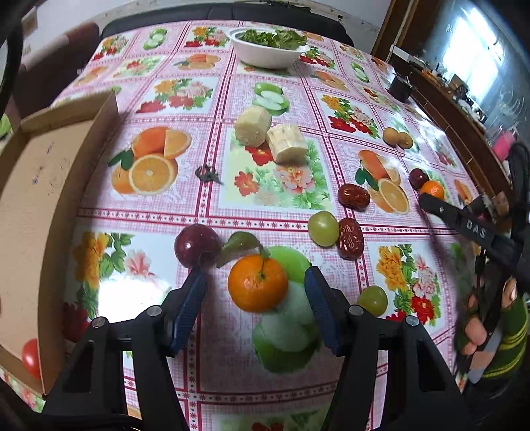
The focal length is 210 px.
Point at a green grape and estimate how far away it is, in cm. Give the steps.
Location: (323, 225)
Edges: (310, 236), (337, 221)
Span in pixels = √((337 - 310)² + (236 - 221)²) = 31 px
Real span ≈ 2.2 cm
Distance = focal length · real span / span in pixels = 210 · 2.2 / 31 = 14.9 cm
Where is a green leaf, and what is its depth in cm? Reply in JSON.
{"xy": [105, 264], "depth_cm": 11.5}
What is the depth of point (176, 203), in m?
0.147
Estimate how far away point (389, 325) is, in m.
0.066
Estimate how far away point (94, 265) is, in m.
0.113
